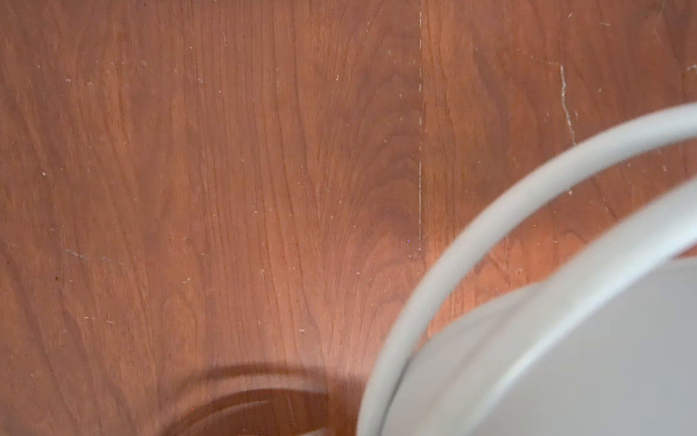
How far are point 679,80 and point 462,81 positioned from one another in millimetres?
156

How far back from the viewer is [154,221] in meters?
0.250

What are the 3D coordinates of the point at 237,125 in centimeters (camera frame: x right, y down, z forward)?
(-6.5, -5.1, 25.0)

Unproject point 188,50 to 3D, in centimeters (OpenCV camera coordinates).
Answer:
(-9.1, -8.9, 24.5)

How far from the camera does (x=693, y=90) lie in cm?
27.2

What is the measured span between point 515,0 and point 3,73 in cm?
29.8

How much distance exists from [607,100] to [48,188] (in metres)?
0.348

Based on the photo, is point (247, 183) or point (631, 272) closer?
point (631, 272)

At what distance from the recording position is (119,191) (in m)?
0.248

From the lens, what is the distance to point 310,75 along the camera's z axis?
0.251 metres

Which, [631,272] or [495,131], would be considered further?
[495,131]

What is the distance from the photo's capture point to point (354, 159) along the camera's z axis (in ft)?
0.843

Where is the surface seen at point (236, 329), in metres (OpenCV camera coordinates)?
(-0.068, 0.065, 0.259)

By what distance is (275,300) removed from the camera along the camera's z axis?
0.259 m

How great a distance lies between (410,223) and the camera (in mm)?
263

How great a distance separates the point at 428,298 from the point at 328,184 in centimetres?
18.1

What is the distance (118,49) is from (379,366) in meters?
0.238

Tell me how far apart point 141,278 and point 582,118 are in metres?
0.295

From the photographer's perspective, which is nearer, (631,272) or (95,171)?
(631,272)

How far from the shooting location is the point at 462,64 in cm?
25.8

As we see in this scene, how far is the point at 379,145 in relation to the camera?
10.14 inches
